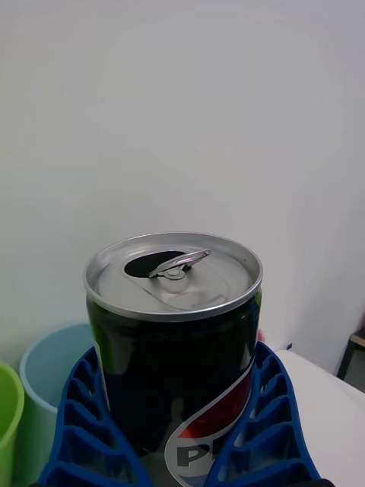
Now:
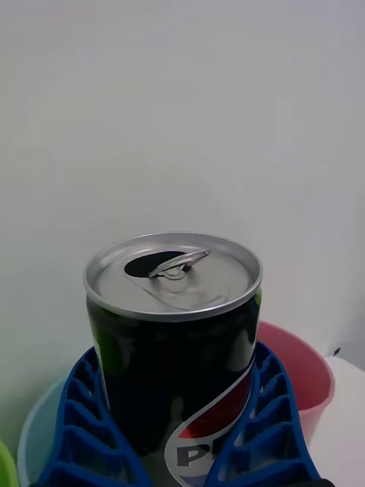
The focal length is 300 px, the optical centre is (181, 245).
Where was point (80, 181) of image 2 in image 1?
[73, 178]
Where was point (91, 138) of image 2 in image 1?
[82, 147]
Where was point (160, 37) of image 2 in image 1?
[135, 79]
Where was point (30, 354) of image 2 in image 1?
[25, 312]
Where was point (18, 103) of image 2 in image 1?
[33, 121]
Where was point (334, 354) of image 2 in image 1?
[287, 348]
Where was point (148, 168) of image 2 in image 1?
[124, 172]
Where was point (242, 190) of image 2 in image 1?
[199, 194]
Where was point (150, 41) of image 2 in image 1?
[127, 82]
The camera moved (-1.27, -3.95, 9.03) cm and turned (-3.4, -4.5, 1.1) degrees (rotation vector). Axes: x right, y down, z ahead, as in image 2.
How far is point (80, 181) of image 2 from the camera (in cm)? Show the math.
In image 1: (73, 178)
Lens distortion: small
Without the rotation = (73, 178) rotated by (3.4, 4.5, -1.1) degrees = (96, 163)
Parallax in y = 163 − 181 = -18 px
Pixels from centre = 163 − 245 = -82 px
Depth = (focal length × move down − pixels from centre × move ahead) / parallax = (300 × (-3.95) − (-82) × 9.03) / (-18) = (-1185 − (-740.46)) / (-18) = -444.54 / (-18) = 24.7 cm
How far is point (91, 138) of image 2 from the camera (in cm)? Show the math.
In image 1: (82, 147)
Lens distortion: small
Without the rotation = (82, 147) rotated by (3.4, 4.5, -1.1) degrees = (104, 131)
Parallax in x = 104 − 91 = 13 px
Pixels from centre = 104 − 181 = -77 px
Depth = (focal length × move right − pixels from centre × move ahead) / parallax = (300 × (-1.27) − (-77) × 9.03) / 13 = (-381 − (-695.31)) / 13 = 314.31 / 13 = 24.2 cm
